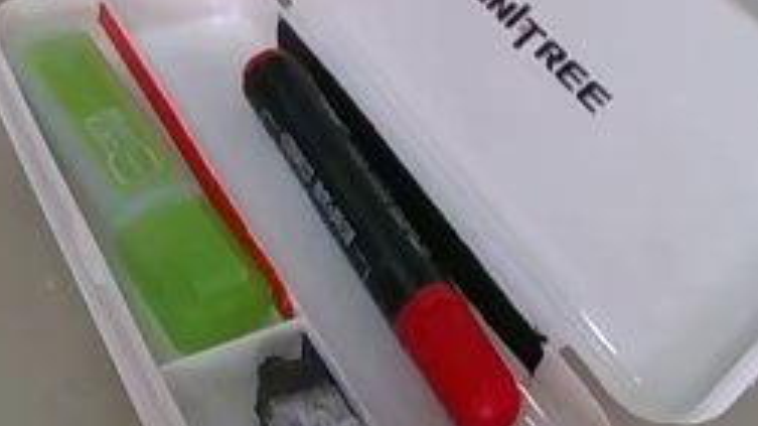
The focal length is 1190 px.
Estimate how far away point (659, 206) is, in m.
0.26
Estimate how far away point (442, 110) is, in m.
0.31
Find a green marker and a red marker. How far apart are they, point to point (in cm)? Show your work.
Green marker: pixel (149, 213), depth: about 28.3 cm
Red marker: pixel (430, 312), depth: about 26.6 cm
Offset across the image: about 6.8 cm
Depth offset = 28.3 - 26.6 = 1.7 cm
Straight-line distance = sqrt(offset across the image^2 + depth offset^2) = sqrt(6.8^2 + 1.7^2) = 7.0 cm
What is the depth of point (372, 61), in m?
0.33
